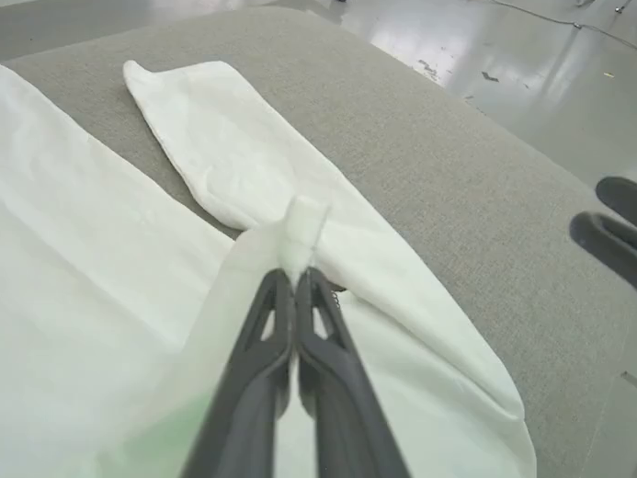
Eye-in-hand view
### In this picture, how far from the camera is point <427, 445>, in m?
Approximately 0.245m.

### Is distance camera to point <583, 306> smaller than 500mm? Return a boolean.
true

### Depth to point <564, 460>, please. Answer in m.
0.277m, roughly.

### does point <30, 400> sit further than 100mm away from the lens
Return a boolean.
true

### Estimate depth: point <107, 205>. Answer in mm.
Its depth is about 258mm.

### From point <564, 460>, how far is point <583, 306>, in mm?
Around 128mm, point to point.

